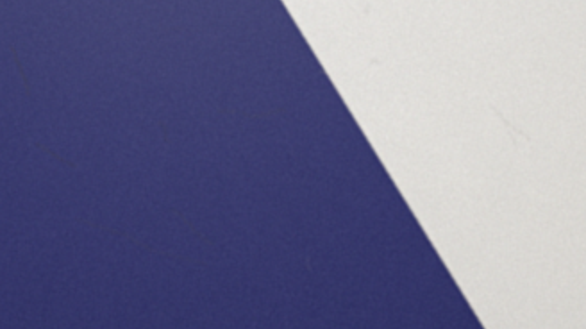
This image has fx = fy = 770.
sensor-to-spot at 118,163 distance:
15 cm
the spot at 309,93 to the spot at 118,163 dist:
4 cm
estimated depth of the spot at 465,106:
15 cm
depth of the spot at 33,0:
15 cm
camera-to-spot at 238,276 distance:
15 cm
